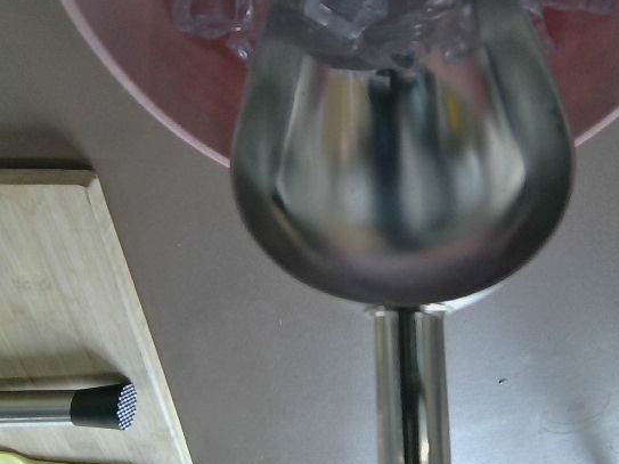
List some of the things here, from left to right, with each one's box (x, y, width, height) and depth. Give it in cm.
- metal muddler: [0, 383, 137, 47], 36.4 cm
- clear ice cube: [364, 40, 59, 34], 14.0 cm
- clear ice cube: [434, 0, 46, 62], 14.2 cm

